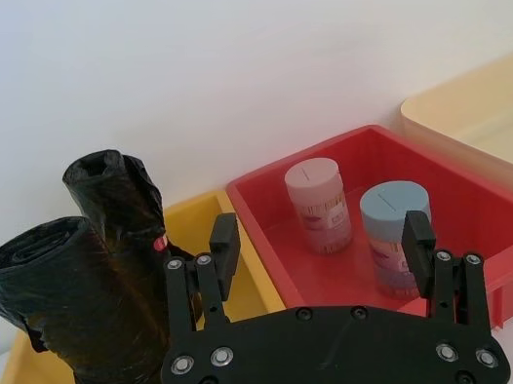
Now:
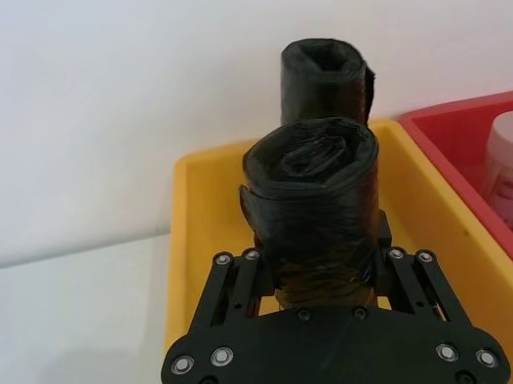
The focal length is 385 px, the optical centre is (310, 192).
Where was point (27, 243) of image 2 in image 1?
out of view
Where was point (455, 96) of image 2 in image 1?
[268, 158]
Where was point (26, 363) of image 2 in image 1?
out of view
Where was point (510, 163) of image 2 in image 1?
[302, 202]
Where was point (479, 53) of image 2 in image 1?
[273, 121]
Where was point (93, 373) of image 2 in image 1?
out of view
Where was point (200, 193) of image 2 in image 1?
hidden
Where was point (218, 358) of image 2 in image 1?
on the gripper
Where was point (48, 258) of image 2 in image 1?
out of view
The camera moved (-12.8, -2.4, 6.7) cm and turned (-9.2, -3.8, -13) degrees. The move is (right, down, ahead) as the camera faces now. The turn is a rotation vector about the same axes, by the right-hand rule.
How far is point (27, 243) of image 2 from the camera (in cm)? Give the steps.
Match in image 1: out of view, so can't triangulate
Estimated depth ~ 29.7 cm
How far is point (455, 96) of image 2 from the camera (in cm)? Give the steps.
Match in image 1: (268, 158)
Lens distortion: small
Without the rotation = (268, 158) rotated by (9.2, 3.8, 13) degrees = (309, 89)
Parallax in x = 309 - 455 = -146 px
Pixels from centre = 309 - 310 = -1 px
Depth = (focal length * move right - pixels from centre * move ahead) / parallax = (385 * (-12.8) - (-1) * 6.7) / (-146) = (-4928 - (-6.7)) / (-146) = -4921.3 / (-146) = 33.7 cm
